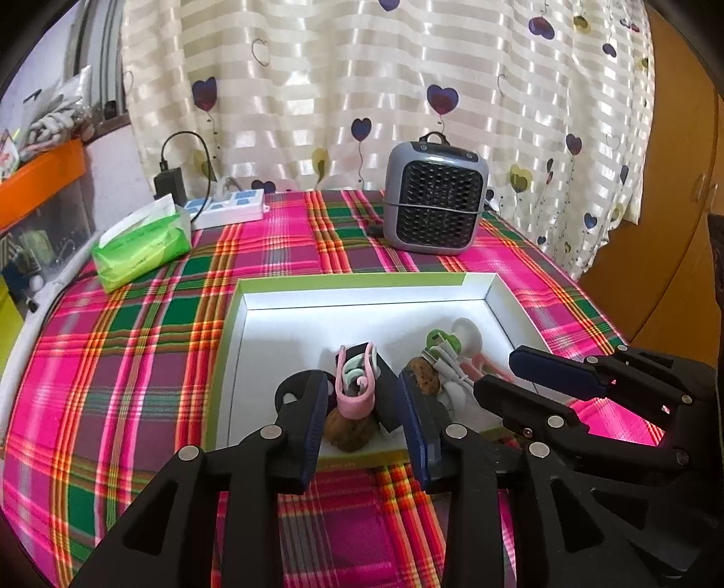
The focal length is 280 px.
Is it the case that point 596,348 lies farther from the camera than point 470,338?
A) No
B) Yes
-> B) Yes
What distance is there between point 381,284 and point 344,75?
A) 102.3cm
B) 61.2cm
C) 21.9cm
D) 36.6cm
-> D) 36.6cm
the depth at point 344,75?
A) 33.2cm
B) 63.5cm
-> A) 33.2cm
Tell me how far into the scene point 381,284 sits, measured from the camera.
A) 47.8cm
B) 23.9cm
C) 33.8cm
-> B) 23.9cm
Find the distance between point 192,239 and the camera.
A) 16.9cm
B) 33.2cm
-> B) 33.2cm
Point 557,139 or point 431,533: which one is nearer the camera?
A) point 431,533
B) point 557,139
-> A) point 431,533
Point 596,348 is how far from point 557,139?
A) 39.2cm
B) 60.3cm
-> B) 60.3cm
